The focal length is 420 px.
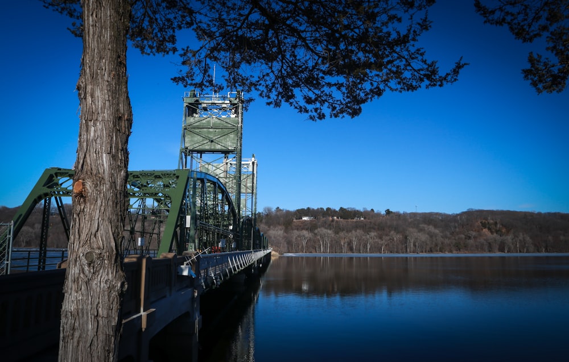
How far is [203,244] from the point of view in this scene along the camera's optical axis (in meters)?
29.2

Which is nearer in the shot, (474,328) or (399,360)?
(399,360)

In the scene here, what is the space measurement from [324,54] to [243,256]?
19.9 m

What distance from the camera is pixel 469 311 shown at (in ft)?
75.2

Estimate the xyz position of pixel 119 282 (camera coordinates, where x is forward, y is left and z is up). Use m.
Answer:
(3.49, 1.38, -0.85)

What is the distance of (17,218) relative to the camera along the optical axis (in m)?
15.6

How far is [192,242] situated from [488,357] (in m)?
13.6

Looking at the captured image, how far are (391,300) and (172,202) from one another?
52.7 feet

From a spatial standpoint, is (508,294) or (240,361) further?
(508,294)

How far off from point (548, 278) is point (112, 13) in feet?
155

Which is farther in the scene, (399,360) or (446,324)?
(446,324)

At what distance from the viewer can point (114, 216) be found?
139 inches

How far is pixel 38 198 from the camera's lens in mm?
16703

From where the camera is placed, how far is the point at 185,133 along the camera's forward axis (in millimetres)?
38750

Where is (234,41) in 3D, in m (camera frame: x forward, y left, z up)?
(7.95, 0.96, 2.67)

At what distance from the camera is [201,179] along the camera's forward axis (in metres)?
25.4

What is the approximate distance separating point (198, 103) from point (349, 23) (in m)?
33.7

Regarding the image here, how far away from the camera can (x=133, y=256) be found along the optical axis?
27.5ft

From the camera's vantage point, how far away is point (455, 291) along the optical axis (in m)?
31.4

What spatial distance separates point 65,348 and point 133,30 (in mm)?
5412

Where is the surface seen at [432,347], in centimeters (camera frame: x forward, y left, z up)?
(1534, -545, -613)

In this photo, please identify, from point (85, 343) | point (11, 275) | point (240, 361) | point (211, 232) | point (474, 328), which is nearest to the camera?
point (85, 343)

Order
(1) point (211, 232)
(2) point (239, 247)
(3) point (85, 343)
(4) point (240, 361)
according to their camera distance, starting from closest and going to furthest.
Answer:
(3) point (85, 343)
(4) point (240, 361)
(1) point (211, 232)
(2) point (239, 247)
